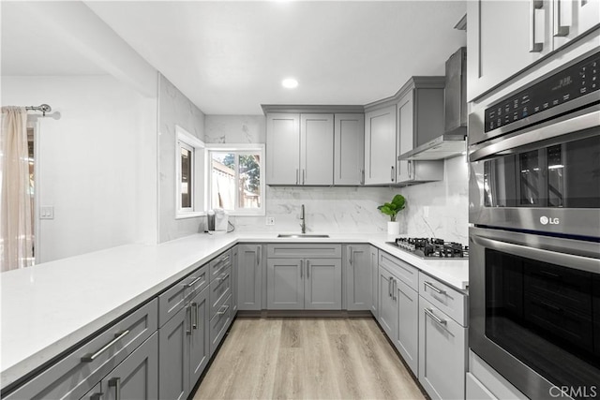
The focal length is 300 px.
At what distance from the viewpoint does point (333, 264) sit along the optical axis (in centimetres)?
329

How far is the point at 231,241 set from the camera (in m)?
2.96

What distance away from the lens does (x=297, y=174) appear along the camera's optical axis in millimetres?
3619

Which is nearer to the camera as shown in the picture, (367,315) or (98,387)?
(98,387)

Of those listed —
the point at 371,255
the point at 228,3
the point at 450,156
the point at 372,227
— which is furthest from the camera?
the point at 372,227

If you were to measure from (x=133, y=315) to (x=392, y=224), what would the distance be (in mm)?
2948

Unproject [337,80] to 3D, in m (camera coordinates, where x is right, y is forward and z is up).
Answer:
(0.34, 2.80, 1.11)

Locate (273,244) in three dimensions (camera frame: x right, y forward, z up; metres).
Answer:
(-0.29, 3.29, -0.48)

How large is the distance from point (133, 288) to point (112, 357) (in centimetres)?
29

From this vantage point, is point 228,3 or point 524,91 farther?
point 228,3

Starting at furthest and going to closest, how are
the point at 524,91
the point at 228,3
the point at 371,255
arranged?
the point at 371,255, the point at 228,3, the point at 524,91

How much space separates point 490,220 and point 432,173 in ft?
6.05

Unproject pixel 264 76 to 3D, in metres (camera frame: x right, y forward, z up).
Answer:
(-0.32, 2.72, 1.12)

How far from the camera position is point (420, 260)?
6.35 feet

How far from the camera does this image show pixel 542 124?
0.89m

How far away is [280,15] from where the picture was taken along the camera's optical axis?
182 cm

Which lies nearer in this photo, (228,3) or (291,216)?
(228,3)

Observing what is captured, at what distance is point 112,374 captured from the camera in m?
1.04

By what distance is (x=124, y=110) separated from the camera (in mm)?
2676

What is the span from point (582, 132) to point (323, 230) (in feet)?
10.7

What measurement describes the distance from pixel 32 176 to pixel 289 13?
2685 millimetres

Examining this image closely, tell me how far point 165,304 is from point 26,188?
2.19m

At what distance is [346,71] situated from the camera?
2609 millimetres
